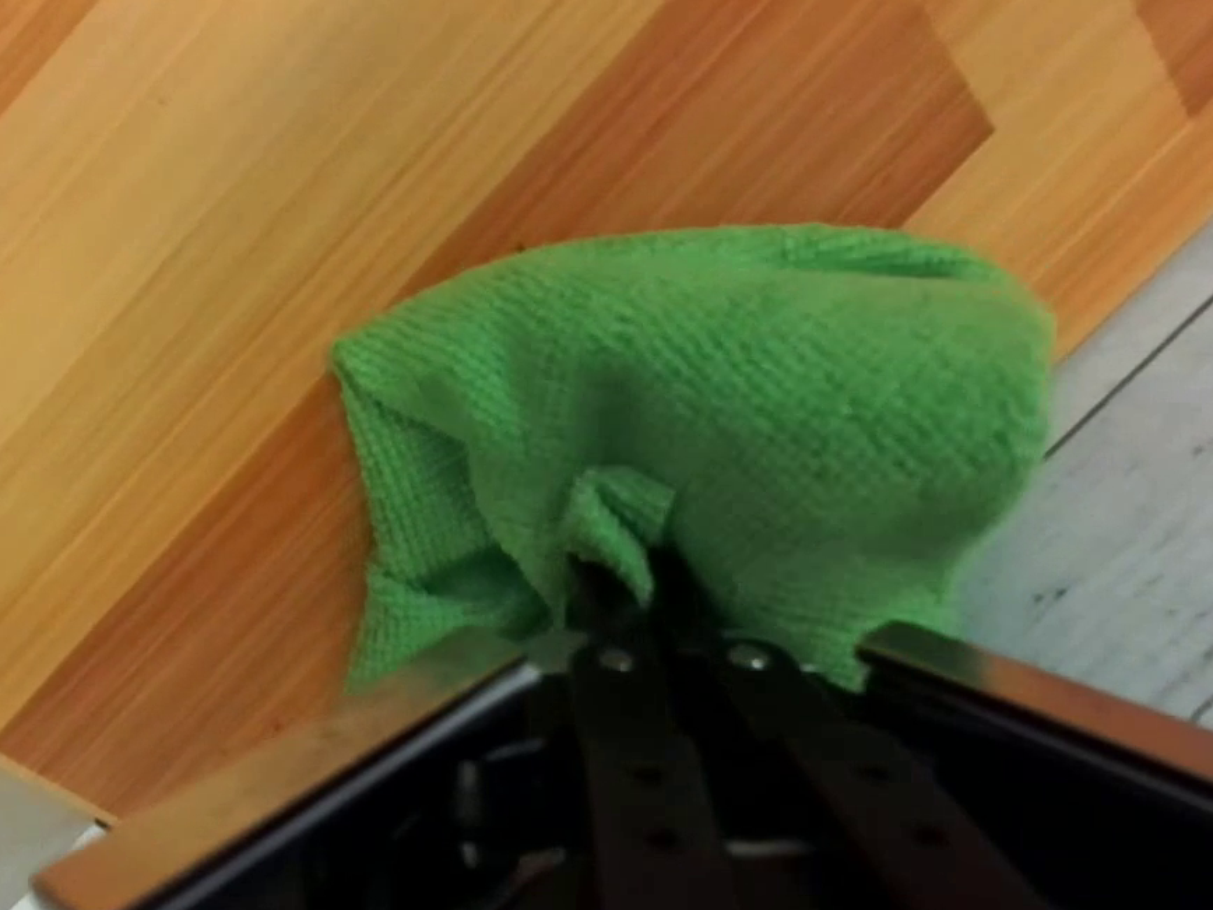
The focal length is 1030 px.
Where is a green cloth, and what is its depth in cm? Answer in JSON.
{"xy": [800, 392], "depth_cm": 12.5}
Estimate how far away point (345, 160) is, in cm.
15.1
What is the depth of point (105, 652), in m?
0.172
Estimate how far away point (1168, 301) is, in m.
0.188
